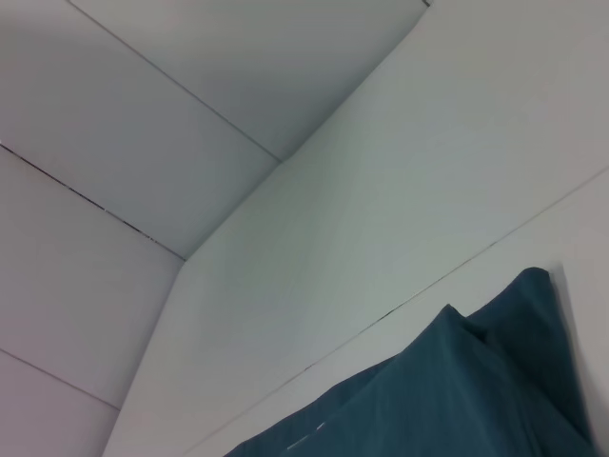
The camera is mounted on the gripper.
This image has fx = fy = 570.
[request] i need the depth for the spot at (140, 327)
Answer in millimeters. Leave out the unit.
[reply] 1154
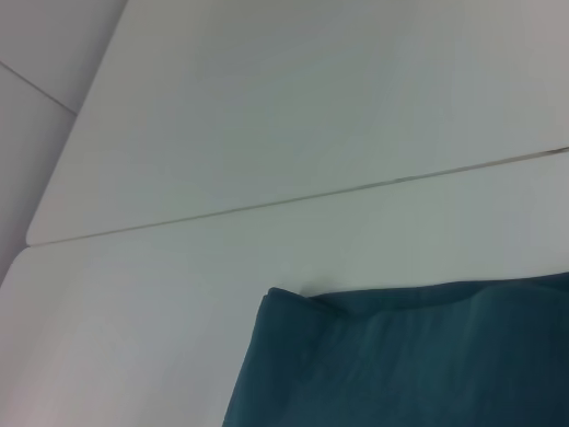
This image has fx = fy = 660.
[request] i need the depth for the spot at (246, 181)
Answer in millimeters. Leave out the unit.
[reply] 591
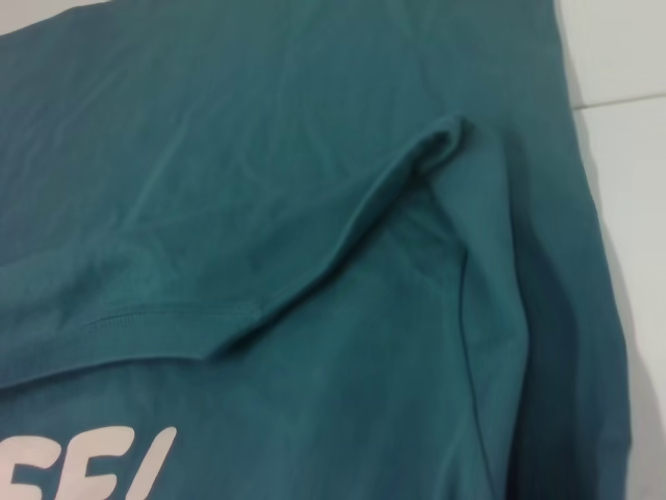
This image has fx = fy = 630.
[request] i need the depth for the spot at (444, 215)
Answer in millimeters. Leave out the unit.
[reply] 291
